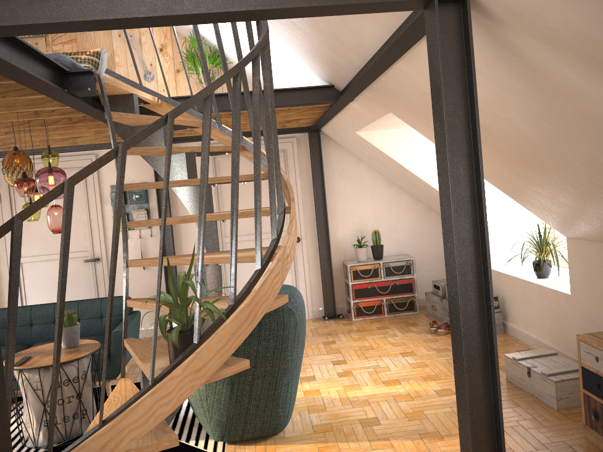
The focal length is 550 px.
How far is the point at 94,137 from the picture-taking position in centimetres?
575

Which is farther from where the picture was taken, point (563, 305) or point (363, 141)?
point (363, 141)

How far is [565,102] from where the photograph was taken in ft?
7.90

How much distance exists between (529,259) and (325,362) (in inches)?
98.9

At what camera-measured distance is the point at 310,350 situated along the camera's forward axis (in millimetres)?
5654

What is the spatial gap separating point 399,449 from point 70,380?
2317 mm

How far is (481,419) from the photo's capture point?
2233 millimetres

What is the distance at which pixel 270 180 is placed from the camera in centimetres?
303

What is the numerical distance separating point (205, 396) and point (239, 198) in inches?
137

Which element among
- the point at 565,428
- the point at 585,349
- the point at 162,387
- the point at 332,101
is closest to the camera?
the point at 162,387

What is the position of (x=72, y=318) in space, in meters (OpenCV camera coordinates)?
(-1.76, 0.71, 4.23)

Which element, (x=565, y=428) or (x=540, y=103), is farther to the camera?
(x=565, y=428)

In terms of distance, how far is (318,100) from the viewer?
453 cm

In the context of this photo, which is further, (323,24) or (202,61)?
(202,61)

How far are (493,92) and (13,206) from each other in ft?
19.3

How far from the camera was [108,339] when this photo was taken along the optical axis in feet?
7.56

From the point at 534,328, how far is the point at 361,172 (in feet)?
9.31

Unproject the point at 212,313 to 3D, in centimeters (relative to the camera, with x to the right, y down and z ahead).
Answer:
(-41, 40, 254)

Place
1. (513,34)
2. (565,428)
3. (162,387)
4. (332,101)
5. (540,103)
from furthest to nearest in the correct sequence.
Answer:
(332,101)
(565,428)
(540,103)
(162,387)
(513,34)

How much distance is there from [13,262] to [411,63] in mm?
2247

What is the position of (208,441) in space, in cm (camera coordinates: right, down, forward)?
(-64, 148, 380)

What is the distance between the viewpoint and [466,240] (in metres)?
2.18

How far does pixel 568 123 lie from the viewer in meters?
2.57
